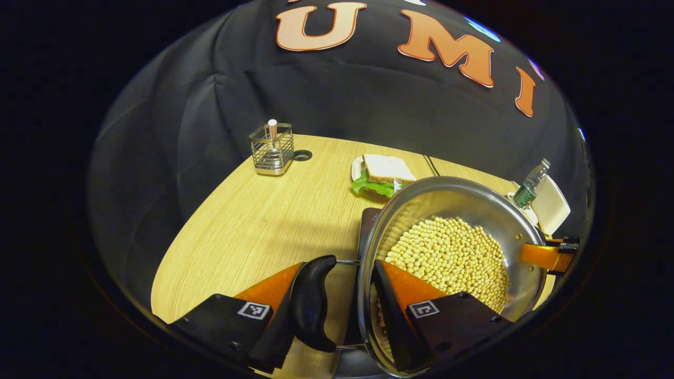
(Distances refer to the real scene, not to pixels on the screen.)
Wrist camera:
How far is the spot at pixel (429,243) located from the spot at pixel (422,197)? 0.071 m
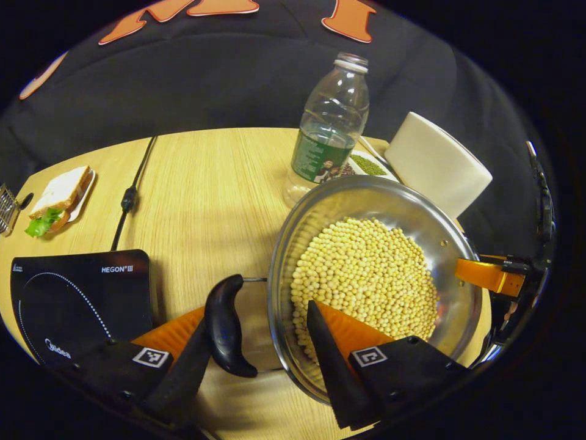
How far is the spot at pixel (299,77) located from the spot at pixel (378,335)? 0.437 m
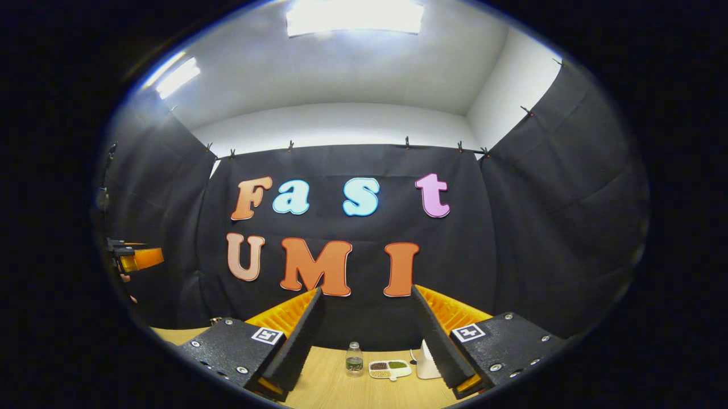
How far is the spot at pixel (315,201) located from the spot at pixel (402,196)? 0.438 m
